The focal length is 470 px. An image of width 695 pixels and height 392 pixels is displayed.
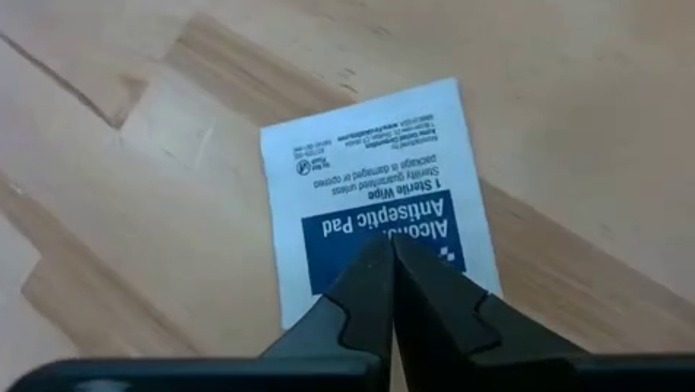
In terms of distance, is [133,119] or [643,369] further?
[133,119]

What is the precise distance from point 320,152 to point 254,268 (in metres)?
0.033

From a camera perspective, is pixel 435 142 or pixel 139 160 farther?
pixel 139 160

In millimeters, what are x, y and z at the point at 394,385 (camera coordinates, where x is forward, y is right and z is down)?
(106, 11, 42)

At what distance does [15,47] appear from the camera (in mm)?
158

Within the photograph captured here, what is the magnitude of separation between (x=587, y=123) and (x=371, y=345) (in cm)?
7.1

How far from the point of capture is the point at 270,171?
0.123 m

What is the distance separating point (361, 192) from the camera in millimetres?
114

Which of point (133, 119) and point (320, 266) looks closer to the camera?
point (320, 266)

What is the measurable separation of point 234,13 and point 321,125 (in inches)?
1.72

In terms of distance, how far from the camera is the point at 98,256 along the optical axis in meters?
0.136

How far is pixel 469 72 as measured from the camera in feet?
0.360

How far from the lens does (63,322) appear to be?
0.451ft

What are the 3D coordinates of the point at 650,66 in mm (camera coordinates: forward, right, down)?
(98, 64, -27)

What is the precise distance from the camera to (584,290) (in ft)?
0.318

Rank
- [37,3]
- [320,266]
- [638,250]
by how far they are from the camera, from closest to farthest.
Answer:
[638,250] → [320,266] → [37,3]

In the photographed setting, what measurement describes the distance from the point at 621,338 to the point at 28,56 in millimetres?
186

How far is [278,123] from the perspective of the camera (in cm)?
12.4

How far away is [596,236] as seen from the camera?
9.7 cm

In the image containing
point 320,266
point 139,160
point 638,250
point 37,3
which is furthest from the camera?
point 37,3

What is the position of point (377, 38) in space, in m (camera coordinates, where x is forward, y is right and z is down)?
(0.118, 0.008, -0.039)

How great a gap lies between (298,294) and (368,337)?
0.177ft

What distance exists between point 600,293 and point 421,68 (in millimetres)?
63
